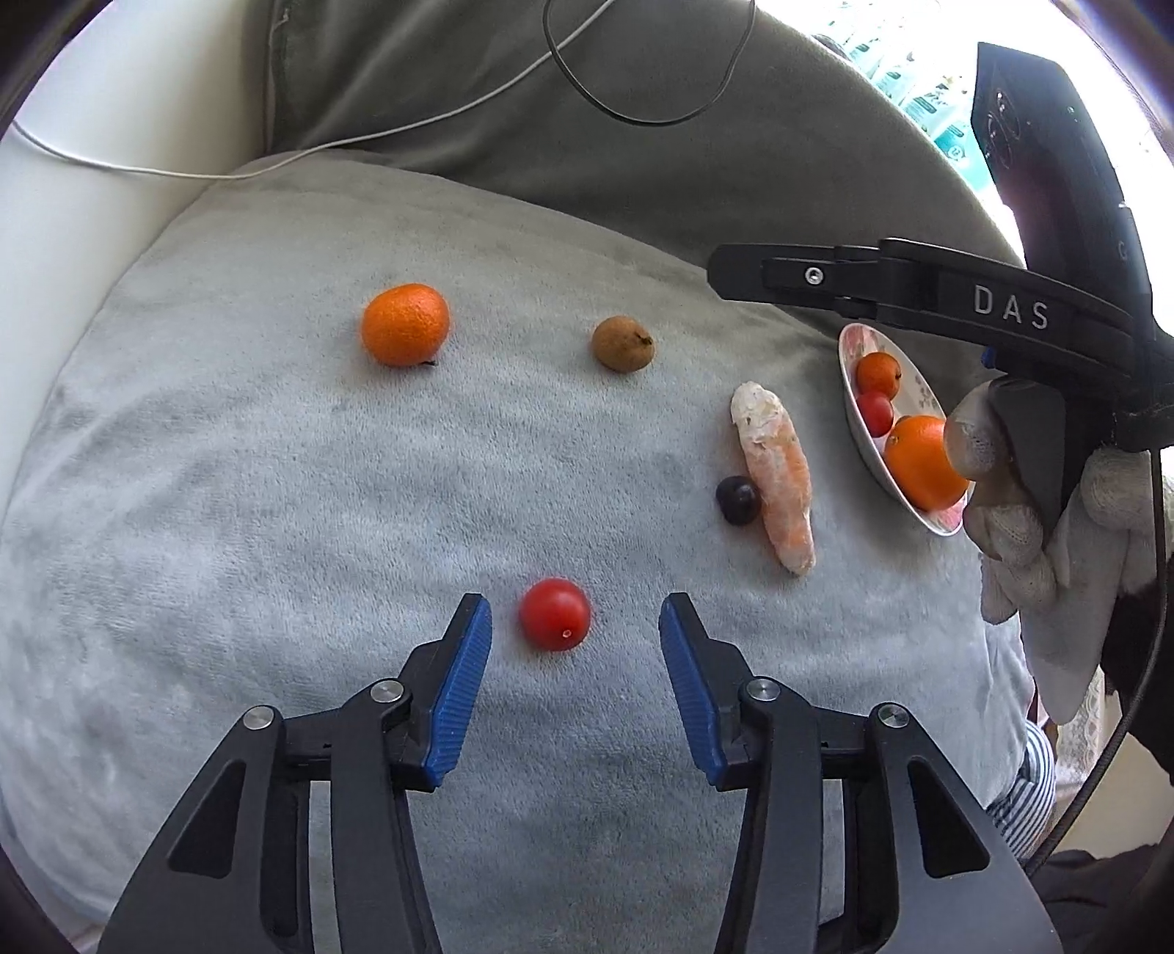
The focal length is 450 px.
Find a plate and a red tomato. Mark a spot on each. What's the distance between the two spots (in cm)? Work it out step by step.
Plate: pixel (858, 339), depth ≈ 29.5 cm
Red tomato: pixel (556, 610), depth ≈ 14.6 cm
Difference across the image ≈ 27.9 cm
Depth difference = 29.5 - 14.6 = 14.9 cm
Straight-line distance = √(difference across the image² + depth difference²) = √(27.9² + 14.9²) = 31.6 cm
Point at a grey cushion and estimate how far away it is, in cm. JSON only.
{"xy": [246, 511], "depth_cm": 13.1}
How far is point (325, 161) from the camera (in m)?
0.208
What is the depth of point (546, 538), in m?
0.173
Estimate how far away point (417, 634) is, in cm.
14.0
